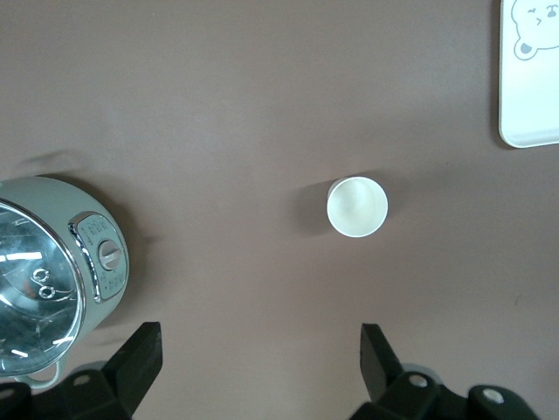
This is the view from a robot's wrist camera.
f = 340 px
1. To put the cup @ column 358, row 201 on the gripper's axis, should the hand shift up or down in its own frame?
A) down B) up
B
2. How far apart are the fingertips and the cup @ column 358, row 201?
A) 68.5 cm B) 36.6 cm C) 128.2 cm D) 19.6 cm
B
